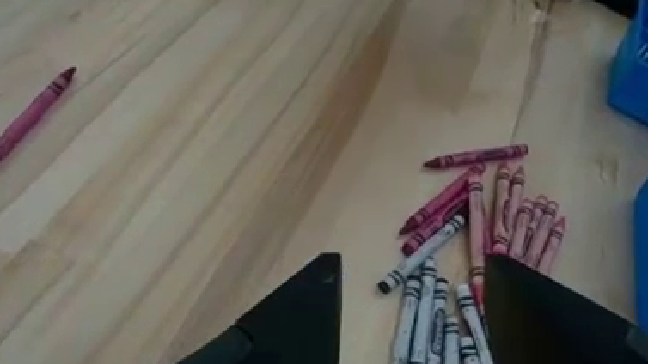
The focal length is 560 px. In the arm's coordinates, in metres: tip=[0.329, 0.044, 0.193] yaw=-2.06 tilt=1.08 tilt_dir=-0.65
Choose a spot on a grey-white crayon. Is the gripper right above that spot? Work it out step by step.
Grey-white crayon: at (456, 224)
Going straight down, the gripper lands: below the picture
Error right in the picture ≈ 0.103 m
Error up in the picture ≈ 0.161 m
Picture right, in the arm's axes = (cos(yaw), sin(yaw)) = (cos(-2.06), sin(-2.06)) = (-0.470, -0.883)
Picture up, in the arm's axes = (-sin(yaw), cos(yaw)) = (0.883, -0.470)
Move = error right × picture right + error up × picture up = 0.103 × (-0.470, -0.883) + 0.161 × (0.883, -0.470) = (0.094, -0.167) m
Target = tip + move = (0.329, 0.044) + (0.094, -0.167) = (0.423, -0.123) m
Distance to move = √(0.094² + (-0.167)²) = 0.192 m
Lined up (within 0.02 m)? 0.192 ≥ 0.02, so no
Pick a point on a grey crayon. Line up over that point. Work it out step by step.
Grey crayon: at (409, 299)
Going straight down, the gripper lands: below the picture
Error right in the picture ≈ 0.069 m
Error up in the picture ≈ 0.104 m
Picture right, in the arm's axes = (cos(yaw), sin(yaw)) = (cos(-2.06), sin(-2.06)) = (-0.470, -0.883)
Picture up, in the arm's axes = (-sin(yaw), cos(yaw)) = (0.883, -0.470)
Move = error right × picture right + error up × picture up = 0.069 × (-0.470, -0.883) + 0.104 × (0.883, -0.470) = (0.059, -0.110) m
Target = tip + move = (0.329, 0.044) + (0.059, -0.110) = (0.388, -0.066) m
Distance to move = √(0.059² + (-0.110)²) = 0.125 m
Lined up to begin with (within 0.02 m)? 0.125 ≥ 0.02, so no
